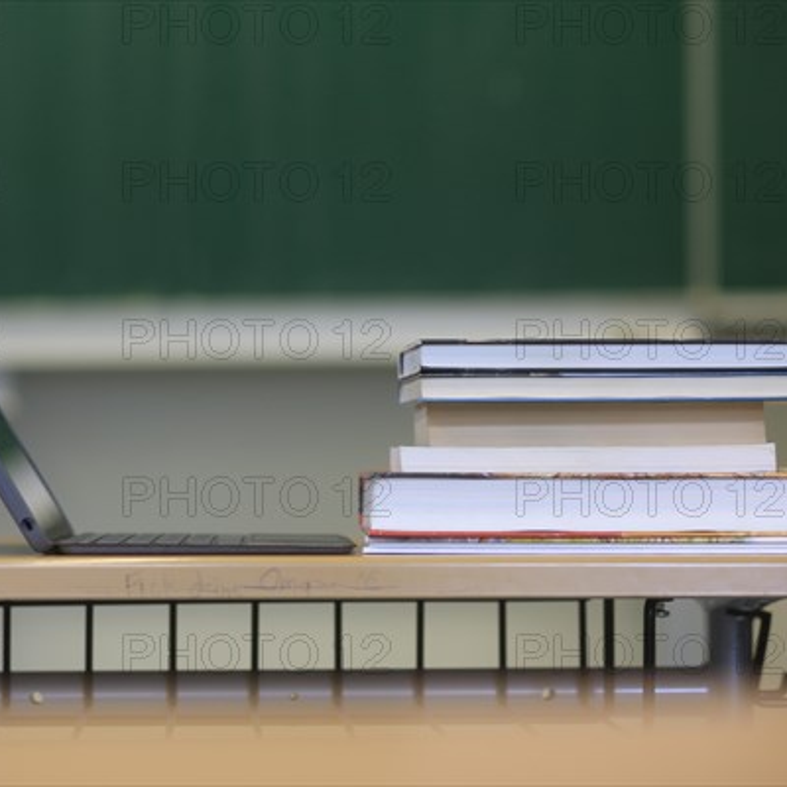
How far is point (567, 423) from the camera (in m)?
2.09
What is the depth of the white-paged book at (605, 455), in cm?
206.9
